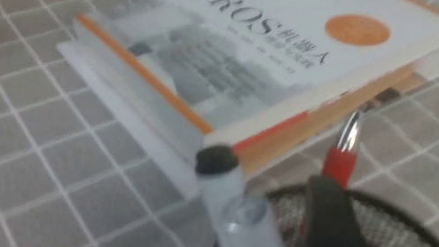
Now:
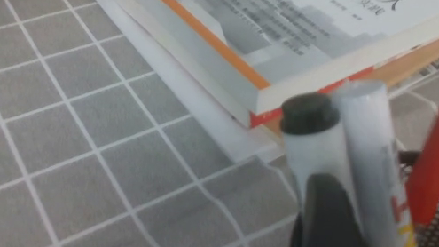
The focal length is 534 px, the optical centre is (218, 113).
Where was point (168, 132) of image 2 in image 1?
[128, 173]
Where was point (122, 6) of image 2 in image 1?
[88, 62]
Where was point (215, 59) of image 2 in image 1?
[168, 107]
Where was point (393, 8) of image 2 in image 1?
[321, 61]
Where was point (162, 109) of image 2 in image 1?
[123, 153]
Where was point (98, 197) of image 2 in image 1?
[64, 232]
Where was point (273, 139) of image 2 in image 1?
hidden
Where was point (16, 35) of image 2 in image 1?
out of view
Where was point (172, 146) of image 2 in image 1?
[131, 185]
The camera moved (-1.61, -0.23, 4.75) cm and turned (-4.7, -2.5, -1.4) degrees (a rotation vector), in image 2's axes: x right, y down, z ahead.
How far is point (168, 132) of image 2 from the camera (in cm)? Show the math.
In image 1: (128, 173)
Lens distortion: small
With the camera's turn undone = (128, 173) rotated by (4.7, 2.5, 1.4) degrees = (151, 127)
Disparity in x = 151 - 168 = -17 px
Pixels from centre = 151 - 218 = -67 px
Depth = (focal length * move right - pixels from centre * move ahead) / disparity = (534 * (-1.61) - (-67) * 4.75) / (-17) = (-859.74 - (-318.25)) / (-17) = -541.49 / (-17) = 31.9 cm
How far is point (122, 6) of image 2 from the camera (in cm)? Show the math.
In image 1: (88, 62)
Lens distortion: small
With the camera's turn undone = (88, 62) rotated by (4.7, 2.5, 1.4) degrees = (113, 15)
Disparity in x = 113 - 122 = -9 px, too small to triangulate
Depth by eye ~ 40.9 cm
